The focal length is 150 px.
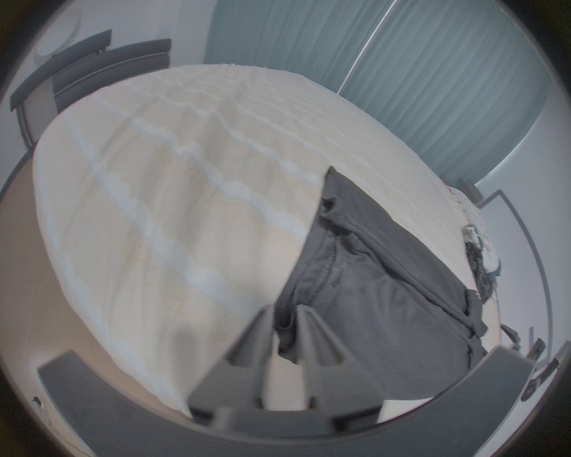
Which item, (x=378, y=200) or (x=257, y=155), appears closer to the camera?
(x=257, y=155)

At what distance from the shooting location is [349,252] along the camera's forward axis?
15.8 centimetres

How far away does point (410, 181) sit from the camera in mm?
375

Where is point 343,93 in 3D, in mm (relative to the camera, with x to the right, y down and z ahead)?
(524, -1220, 1067)

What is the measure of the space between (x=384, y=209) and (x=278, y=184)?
0.578 ft

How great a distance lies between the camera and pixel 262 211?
133 millimetres

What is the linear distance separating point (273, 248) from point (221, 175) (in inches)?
3.33

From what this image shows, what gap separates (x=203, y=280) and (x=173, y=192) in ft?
0.24

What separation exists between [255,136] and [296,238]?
0.15 m

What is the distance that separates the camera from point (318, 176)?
190 millimetres

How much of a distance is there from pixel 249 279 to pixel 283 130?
0.764 feet

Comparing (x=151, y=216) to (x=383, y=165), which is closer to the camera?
(x=151, y=216)

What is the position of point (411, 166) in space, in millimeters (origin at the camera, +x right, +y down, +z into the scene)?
(517, -255, 495)

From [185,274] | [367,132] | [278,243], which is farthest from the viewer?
[367,132]

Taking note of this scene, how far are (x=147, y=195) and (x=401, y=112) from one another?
174.5 cm

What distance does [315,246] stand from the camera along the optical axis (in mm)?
142

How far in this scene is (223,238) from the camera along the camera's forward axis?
0.356ft

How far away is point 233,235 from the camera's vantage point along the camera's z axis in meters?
0.11

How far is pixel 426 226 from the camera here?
0.27m

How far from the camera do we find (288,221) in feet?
0.45

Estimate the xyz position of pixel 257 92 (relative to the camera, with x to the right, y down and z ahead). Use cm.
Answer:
(-6.7, -33.4, 29.9)

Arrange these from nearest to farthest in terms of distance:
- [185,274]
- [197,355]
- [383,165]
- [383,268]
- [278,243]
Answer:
[197,355], [185,274], [278,243], [383,268], [383,165]

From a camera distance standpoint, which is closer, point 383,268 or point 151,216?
point 151,216
